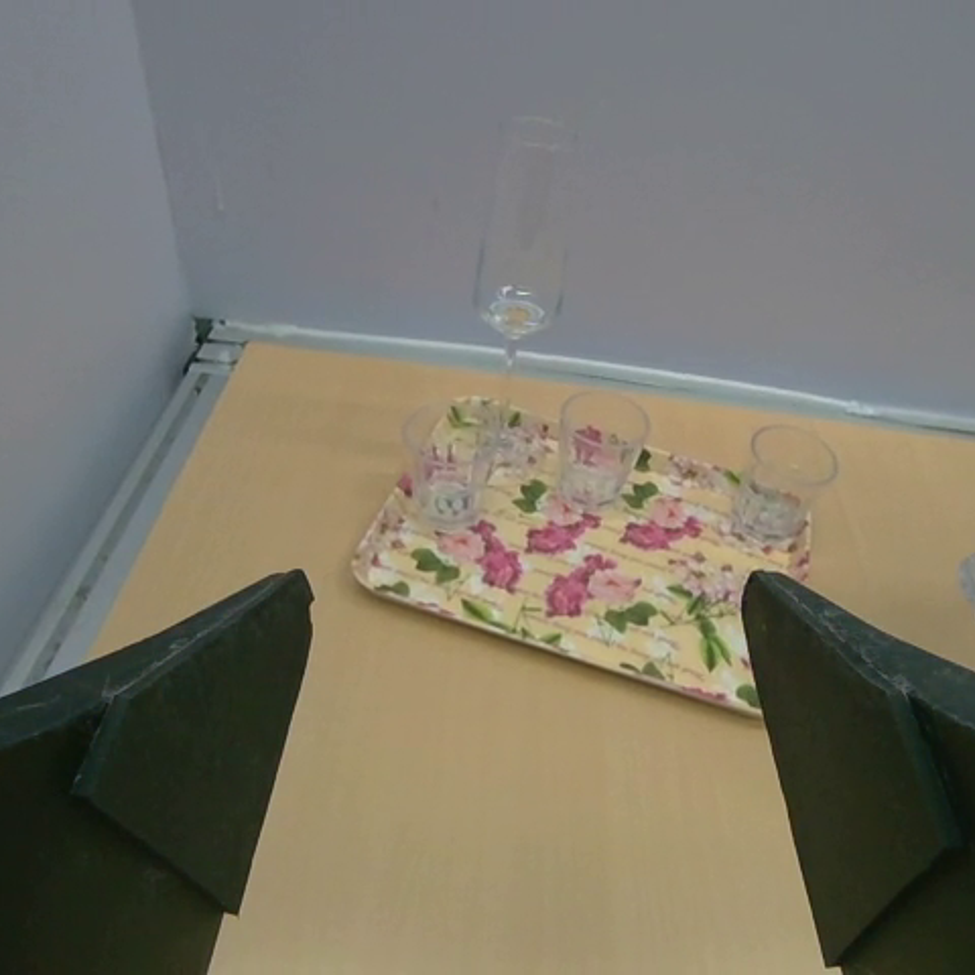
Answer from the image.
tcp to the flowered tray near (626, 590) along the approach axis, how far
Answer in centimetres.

21.1 centimetres.

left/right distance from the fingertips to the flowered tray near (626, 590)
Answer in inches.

Right: 2.1 inches.

